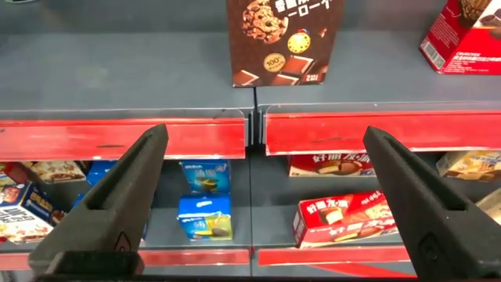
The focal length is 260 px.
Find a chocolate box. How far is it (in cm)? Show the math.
Location: (282, 30)
Endpoints: (230, 43), (333, 43)
Size in pixels = 333 - 230 = 103 px
Physical size ≈ 8.9 cm
Depth = focal length × physical size / size in pixels = 260 × 8.9 / 103 = 22.5 cm
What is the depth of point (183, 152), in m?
0.252
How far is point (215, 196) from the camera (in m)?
0.484
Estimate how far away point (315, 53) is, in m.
0.228
